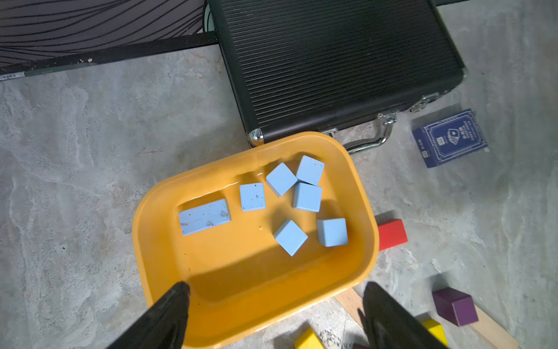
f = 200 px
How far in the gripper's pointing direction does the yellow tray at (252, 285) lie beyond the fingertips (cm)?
11 centimetres
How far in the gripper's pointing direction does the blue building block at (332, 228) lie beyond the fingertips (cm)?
13 centimetres
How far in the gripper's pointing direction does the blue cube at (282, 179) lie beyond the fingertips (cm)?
16 centimetres
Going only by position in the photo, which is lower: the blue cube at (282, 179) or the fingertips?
The fingertips
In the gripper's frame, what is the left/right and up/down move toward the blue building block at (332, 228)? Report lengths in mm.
Right 71 millimetres / down 76 millimetres
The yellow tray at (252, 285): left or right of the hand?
Left
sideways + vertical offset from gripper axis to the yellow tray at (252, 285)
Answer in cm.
Left 3 centimetres / down 14 centimetres
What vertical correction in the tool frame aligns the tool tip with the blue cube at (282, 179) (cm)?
Down 3 centimetres
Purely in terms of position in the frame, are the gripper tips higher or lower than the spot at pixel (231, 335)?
Higher
